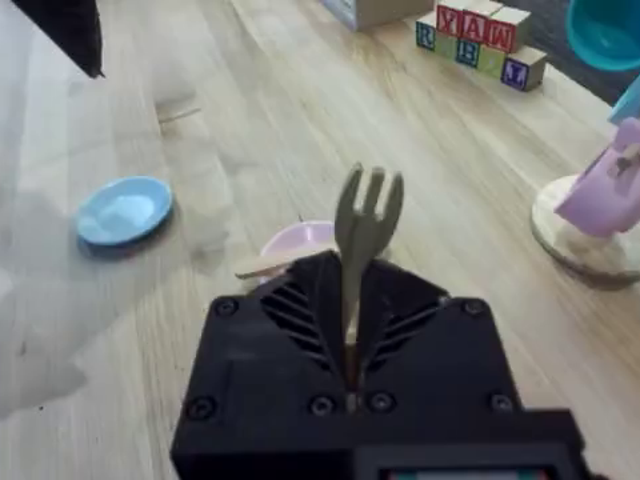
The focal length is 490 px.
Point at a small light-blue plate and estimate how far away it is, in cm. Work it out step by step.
Position in the image: (124, 211)
Opposite edges: (76, 226), (171, 194)
Size in pixels = √((171 - 76)² + (226 - 194)²) = 100 px
Actual size ≈ 7.8 cm
Depth = focal length × actual size / size in pixels = 490 × 7.8 / 100 = 38.2 cm
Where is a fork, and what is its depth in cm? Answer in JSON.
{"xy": [364, 228], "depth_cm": 18.2}
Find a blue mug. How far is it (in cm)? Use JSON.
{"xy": [626, 32], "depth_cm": 27.5}
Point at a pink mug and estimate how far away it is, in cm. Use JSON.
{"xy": [604, 204], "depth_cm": 27.9}
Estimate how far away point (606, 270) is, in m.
0.325
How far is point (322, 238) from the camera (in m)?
0.368
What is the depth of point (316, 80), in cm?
53.5
